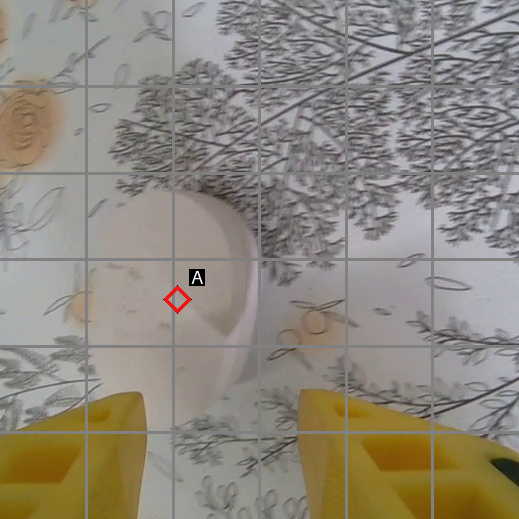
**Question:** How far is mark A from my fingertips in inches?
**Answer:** 1.1 in.

